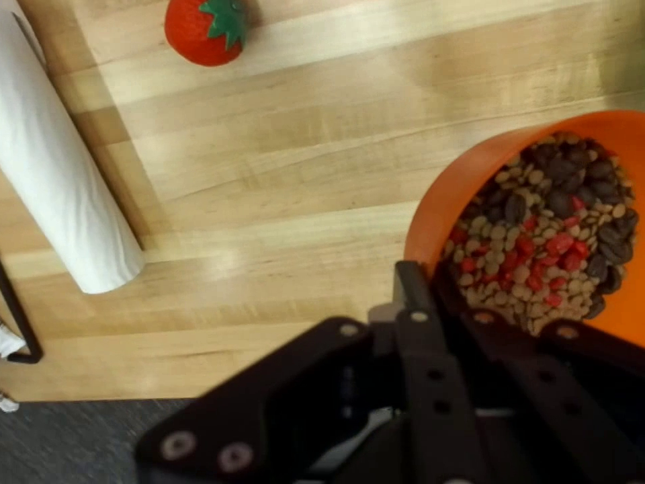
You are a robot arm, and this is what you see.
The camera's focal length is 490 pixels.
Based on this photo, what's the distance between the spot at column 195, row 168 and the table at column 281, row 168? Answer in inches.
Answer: 2.5
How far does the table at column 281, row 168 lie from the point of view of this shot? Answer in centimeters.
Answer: 34.6
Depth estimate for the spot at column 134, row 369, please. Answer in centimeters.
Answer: 50.6
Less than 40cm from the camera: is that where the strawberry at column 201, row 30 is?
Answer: yes
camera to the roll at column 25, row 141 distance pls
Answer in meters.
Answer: 0.311
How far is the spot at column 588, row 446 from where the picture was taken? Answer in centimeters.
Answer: 7.5
